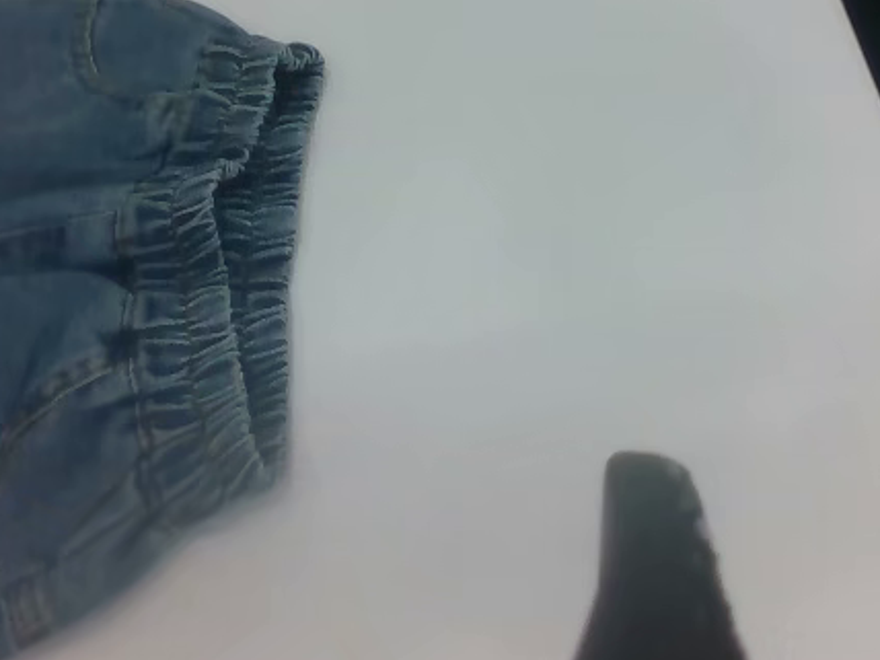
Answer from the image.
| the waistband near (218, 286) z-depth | 52.2 centimeters. |
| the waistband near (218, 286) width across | 7.1 centimeters. |
